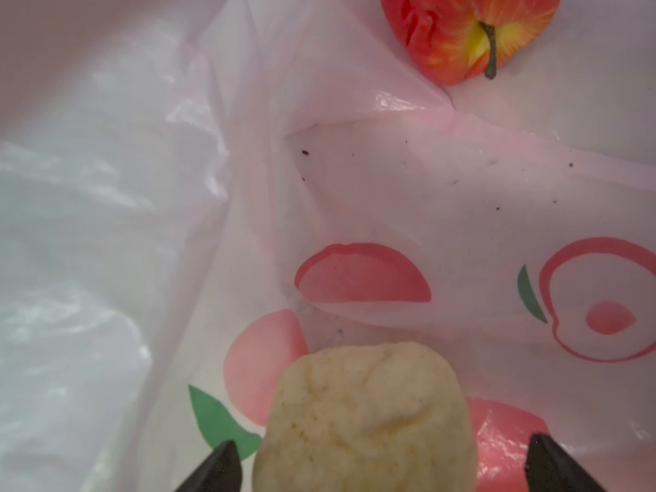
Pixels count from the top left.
Query: Say which is nearer to the lens: point (396, 198) or point (469, 388).
Result: Point (469, 388)
Query: For my depth test, please say which of point (260, 388) and point (451, 34) is the farther object.
Result: Point (260, 388)
Query: How far is point (396, 198) located from point (469, 388)? Don't use digits.
Result: Eighty-three millimetres
Query: Along the viewing direction, how far away is point (562, 216)? Don't use digits.
Result: One hundred thirty-four millimetres
